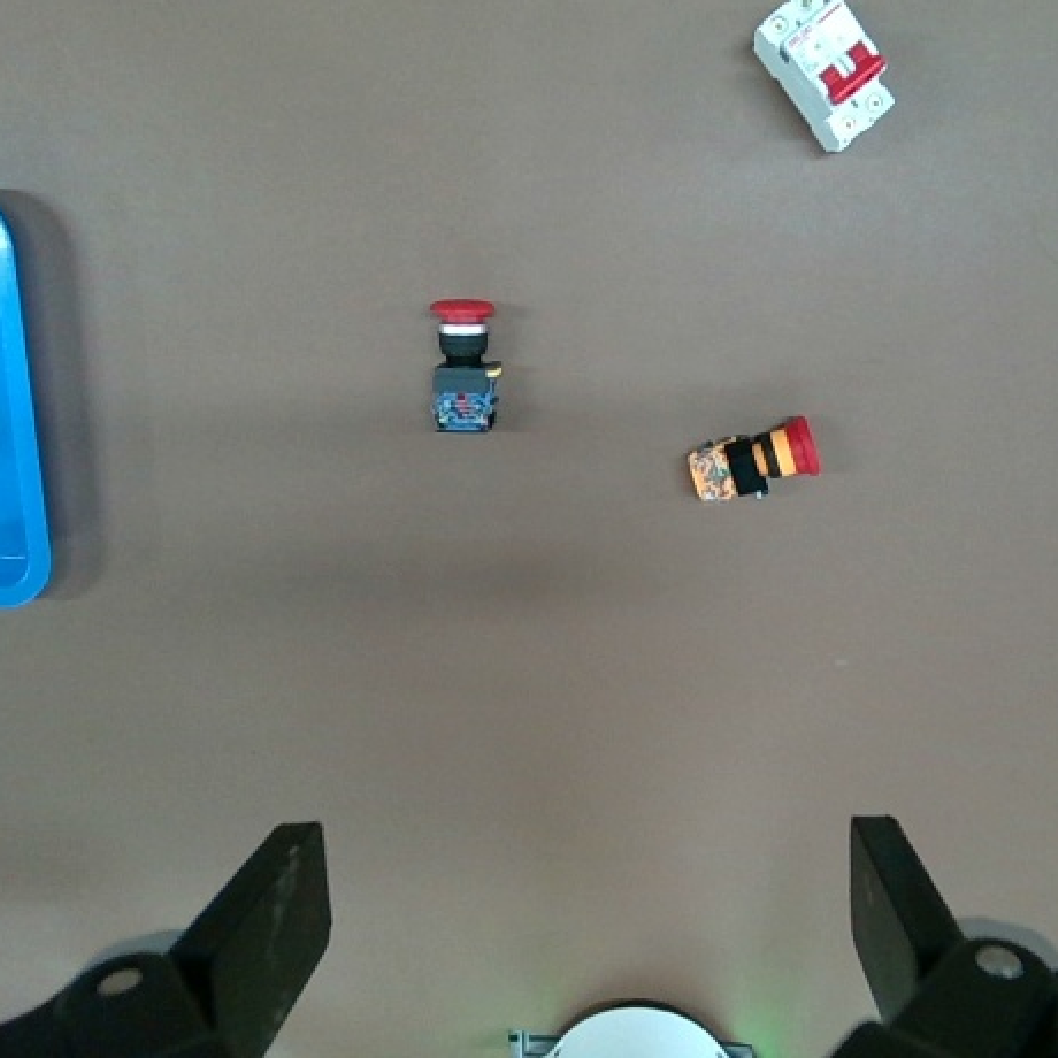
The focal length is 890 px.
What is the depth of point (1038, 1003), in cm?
9.7
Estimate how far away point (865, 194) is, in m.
0.527
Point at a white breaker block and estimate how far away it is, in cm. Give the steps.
Pixel: (813, 44)
Edges: (784, 6), (870, 125)
Apparent size = √((870 − 784)² + (125 − 6)²) = 147 px
Real size ≈ 7.7 cm
Depth = focal length × real size ÷ apparent size = 890 × 7.7 ÷ 147 = 46.6 cm
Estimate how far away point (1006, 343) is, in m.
0.547
